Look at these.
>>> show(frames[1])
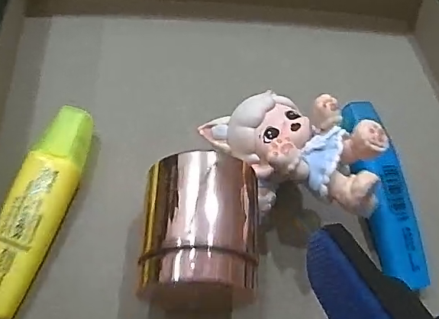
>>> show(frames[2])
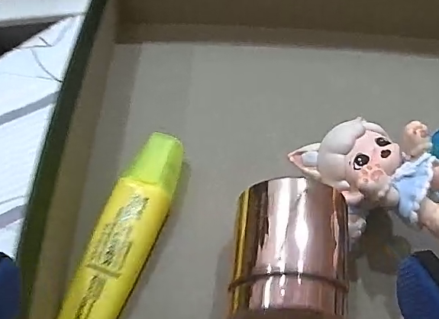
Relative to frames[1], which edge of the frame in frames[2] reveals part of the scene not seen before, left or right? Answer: left
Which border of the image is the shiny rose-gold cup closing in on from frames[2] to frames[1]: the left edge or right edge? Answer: left edge
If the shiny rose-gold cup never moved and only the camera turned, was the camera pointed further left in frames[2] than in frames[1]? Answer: yes
